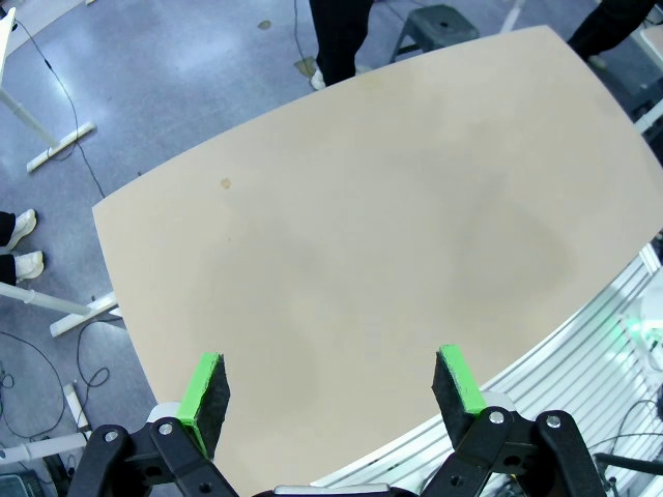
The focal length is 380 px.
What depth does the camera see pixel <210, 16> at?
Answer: Approximately 191.6 centimetres.
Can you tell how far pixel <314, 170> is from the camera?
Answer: 63.2 centimetres or so.
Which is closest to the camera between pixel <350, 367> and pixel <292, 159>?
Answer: The nearer one is pixel <350, 367>.
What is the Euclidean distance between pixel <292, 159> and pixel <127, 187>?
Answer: ~31.4 centimetres
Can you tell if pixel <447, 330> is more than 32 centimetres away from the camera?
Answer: Yep
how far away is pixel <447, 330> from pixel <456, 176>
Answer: That's roughly 27.0 centimetres.
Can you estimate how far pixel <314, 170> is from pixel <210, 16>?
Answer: That's roughly 198.5 centimetres.
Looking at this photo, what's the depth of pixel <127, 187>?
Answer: Depth: 62.3 centimetres.
